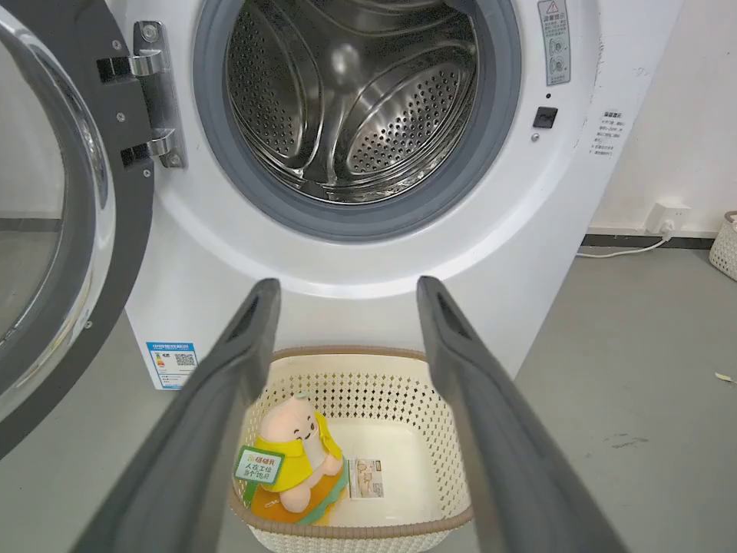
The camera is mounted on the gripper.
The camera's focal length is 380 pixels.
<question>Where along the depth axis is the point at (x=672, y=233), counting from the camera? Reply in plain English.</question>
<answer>Its depth is about 43.2 in.</answer>
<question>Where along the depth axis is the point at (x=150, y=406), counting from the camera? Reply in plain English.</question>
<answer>Its depth is about 24.0 in.</answer>
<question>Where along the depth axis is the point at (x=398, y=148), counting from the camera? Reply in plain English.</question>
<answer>Its depth is about 18.5 in.</answer>
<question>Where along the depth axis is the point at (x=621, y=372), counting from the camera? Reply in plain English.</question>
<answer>Its depth is about 30.0 in.</answer>
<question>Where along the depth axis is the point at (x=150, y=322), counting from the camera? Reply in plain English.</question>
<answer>Its depth is about 20.2 in.</answer>
